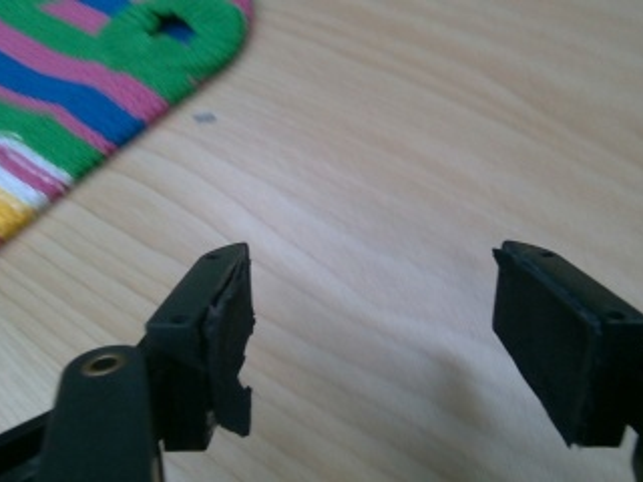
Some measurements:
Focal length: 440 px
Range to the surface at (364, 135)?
The surface at (364, 135) sits about 171 millimetres away.
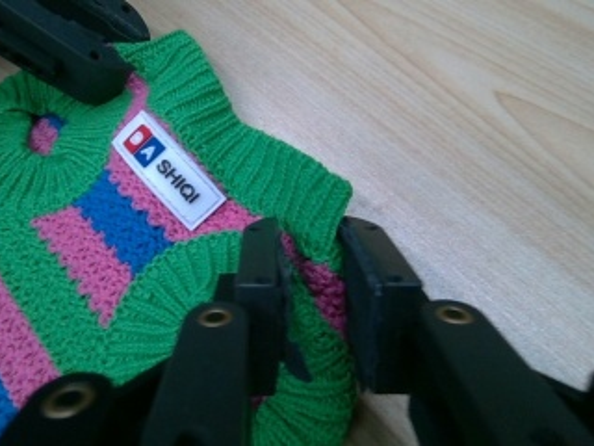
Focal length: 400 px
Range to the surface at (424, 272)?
The surface at (424, 272) sits about 115 millimetres away.
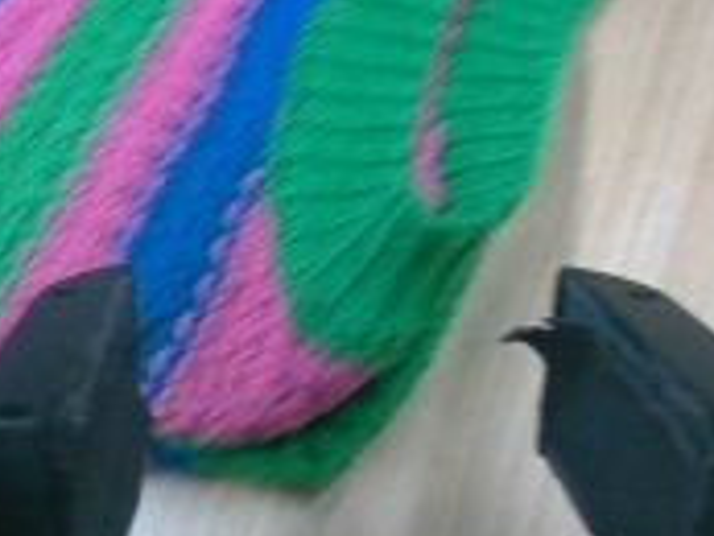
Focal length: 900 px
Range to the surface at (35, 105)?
The surface at (35, 105) sits about 149 millimetres away.
